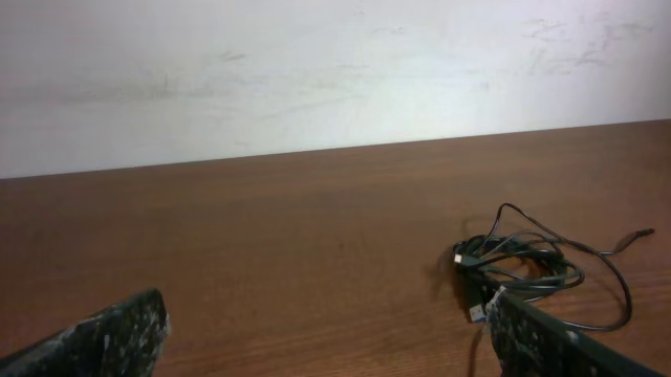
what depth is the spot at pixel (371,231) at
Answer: It's 16.4 in away.
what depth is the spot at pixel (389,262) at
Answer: It's 14.5 in away.
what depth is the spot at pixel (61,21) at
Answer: It's 18.9 in away.
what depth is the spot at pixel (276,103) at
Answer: It's 23.1 in away.
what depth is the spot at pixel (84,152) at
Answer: It's 22.6 in away.
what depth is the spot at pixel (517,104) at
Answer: It's 26.2 in away.
